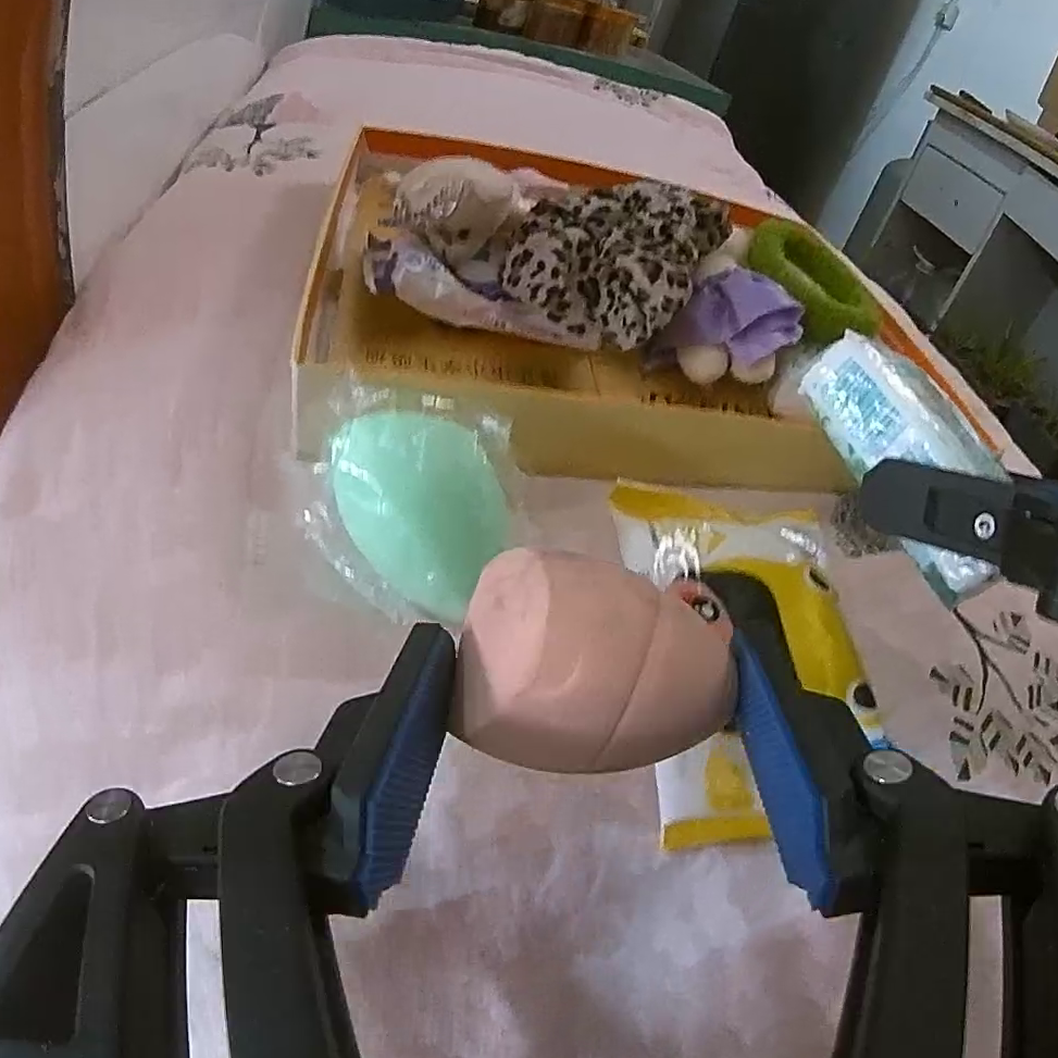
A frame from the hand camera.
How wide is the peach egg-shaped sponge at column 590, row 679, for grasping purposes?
4.6 centimeters
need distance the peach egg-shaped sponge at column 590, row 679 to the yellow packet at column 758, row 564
11.2 centimeters
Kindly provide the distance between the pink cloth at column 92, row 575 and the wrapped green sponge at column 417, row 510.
9.1 centimeters
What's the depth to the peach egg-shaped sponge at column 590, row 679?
9.5 centimeters
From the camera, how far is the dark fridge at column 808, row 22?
185.6 centimeters
